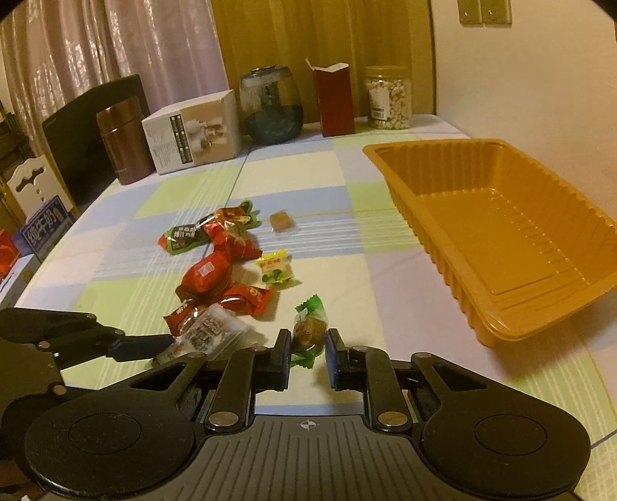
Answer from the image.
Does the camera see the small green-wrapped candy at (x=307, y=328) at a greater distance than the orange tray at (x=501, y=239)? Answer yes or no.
No.
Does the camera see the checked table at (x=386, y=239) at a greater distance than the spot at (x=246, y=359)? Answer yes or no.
Yes.
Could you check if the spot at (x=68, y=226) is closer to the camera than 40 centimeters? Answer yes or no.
No.
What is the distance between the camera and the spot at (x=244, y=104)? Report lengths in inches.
20.4 inches.
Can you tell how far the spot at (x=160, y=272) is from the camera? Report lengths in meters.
0.308 meters.
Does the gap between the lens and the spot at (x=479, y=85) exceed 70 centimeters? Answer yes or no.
No.
